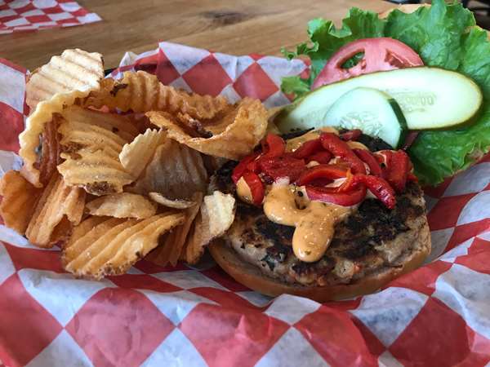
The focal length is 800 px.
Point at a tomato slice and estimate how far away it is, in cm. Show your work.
Pixel: (370, 61)
Opposite edges: (316, 77), (412, 50)
Span in the image = sqrt((412 - 316)^2 + (77 - 50)^2) = 100 px
Physical span: about 6.5 cm
Distance from the camera = focal length * physical span / span in the image = 800 * 6.5 / 100 = 52.0 cm
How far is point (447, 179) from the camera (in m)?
0.493
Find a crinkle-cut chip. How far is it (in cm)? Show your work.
Pixel: (153, 97)
Opposite edges: (91, 92), (229, 105)
Span in the image = sqrt((229 - 91)^2 + (105 - 92)^2) = 139 px
Physical span: about 7.8 cm
Distance from the camera = focal length * physical span / span in the image = 800 * 7.8 / 139 = 44.9 cm
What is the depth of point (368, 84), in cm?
50.7
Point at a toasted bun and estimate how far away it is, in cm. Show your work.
Pixel: (317, 292)
Opposite edges: (227, 272), (423, 261)
Span in the image = sqrt((423 - 227)^2 + (272 - 261)^2) = 196 px
Physical span: about 10.0 cm
Distance from the camera = focal length * physical span / span in the image = 800 * 10.0 / 196 = 40.8 cm
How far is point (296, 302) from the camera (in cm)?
36.9
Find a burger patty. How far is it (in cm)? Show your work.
Pixel: (348, 242)
Opposite edges: (224, 239), (428, 244)
Span in the image = sqrt((428 - 224)^2 + (244 - 239)^2) = 204 px
Physical span: about 10.3 cm
Distance from the camera = focal length * physical span / span in the image = 800 * 10.3 / 204 = 40.4 cm
